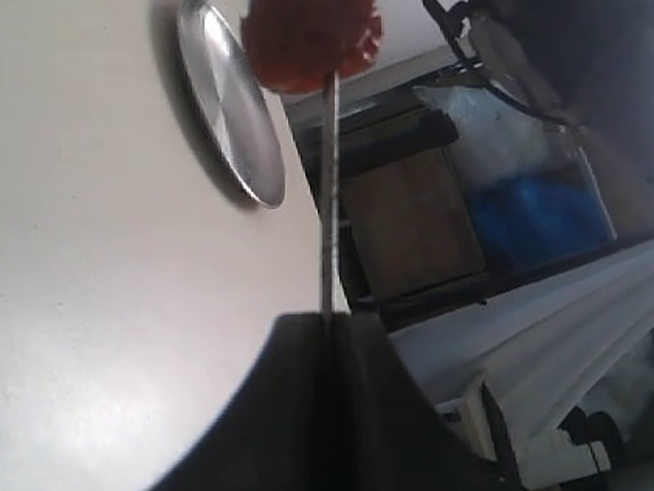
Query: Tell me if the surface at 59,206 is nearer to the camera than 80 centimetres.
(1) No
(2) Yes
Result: 2
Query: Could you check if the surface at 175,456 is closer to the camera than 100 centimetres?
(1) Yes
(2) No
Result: 1
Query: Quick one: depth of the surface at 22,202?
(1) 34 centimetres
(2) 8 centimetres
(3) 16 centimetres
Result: 1
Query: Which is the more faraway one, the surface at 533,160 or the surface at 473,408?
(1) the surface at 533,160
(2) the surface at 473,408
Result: 1
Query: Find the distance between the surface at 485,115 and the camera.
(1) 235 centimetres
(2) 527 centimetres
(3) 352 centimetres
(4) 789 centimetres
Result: 3
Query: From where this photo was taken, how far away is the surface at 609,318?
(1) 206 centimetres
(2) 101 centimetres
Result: 1
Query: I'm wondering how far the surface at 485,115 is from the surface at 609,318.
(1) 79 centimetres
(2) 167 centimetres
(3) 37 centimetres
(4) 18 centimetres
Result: 2
